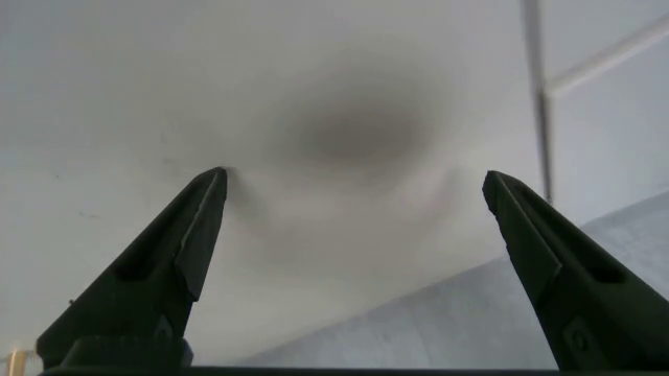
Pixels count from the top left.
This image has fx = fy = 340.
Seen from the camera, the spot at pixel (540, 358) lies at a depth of 53.5 centimetres.
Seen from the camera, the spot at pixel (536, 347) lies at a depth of 52.6 centimetres.
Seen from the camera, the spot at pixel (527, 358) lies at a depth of 53.6 centimetres.
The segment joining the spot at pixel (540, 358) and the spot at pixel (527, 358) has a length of 2.1 centimetres.
